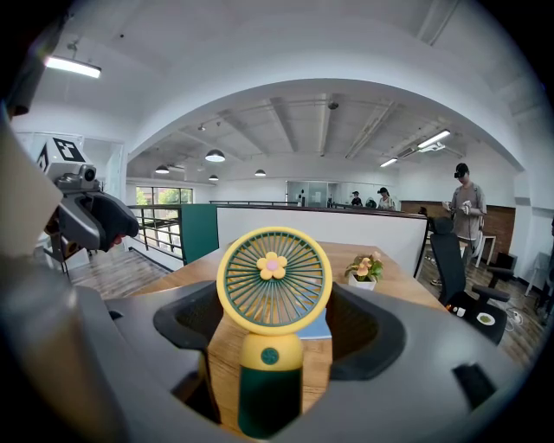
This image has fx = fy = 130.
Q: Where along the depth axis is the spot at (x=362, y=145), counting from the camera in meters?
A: 4.10 metres
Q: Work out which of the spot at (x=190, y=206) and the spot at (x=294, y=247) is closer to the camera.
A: The spot at (x=294, y=247)
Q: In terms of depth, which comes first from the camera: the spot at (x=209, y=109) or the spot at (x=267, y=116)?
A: The spot at (x=209, y=109)
